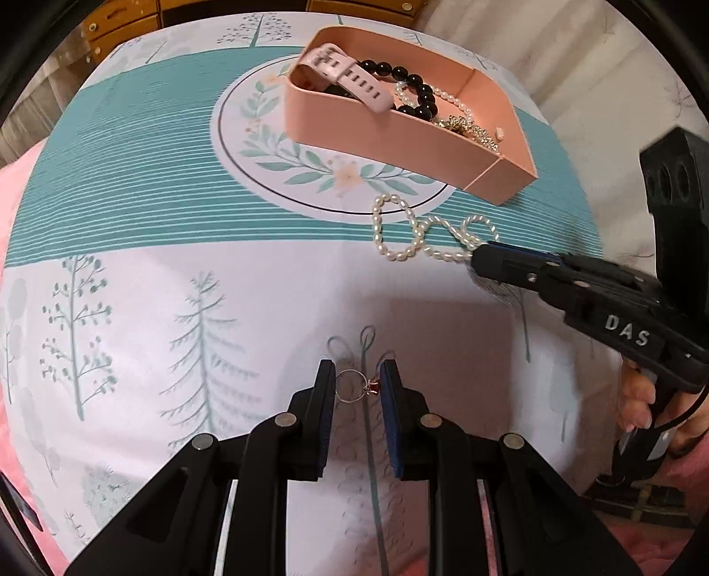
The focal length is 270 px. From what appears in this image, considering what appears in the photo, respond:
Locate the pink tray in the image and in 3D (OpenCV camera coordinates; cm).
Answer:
[399, 146], at (3.0, -9.9, 15.4)

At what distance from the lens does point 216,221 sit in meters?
0.14

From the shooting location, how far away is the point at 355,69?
0.353 ft

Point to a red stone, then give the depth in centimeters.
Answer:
(354, 388), 14.0 centimeters

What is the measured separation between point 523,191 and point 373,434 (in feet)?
0.80

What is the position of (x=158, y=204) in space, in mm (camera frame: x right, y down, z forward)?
(-120, -59, 130)

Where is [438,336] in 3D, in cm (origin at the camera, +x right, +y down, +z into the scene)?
(5.1, 2.1, 15.7)

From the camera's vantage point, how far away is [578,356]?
0.19 m

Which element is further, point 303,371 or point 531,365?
point 531,365

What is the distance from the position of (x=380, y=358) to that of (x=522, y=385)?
117 millimetres

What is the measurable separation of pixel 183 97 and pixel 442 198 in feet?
0.75

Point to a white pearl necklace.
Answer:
(416, 231)

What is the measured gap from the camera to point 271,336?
0.442 feet

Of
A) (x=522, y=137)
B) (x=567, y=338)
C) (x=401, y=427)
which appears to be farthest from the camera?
(x=567, y=338)

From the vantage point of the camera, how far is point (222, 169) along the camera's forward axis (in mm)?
144

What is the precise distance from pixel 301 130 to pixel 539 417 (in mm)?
275

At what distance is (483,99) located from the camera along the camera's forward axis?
0.19 m

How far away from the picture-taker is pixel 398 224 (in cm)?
16.4

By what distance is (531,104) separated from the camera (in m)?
0.28

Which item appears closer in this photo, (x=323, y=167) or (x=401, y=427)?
(x=401, y=427)
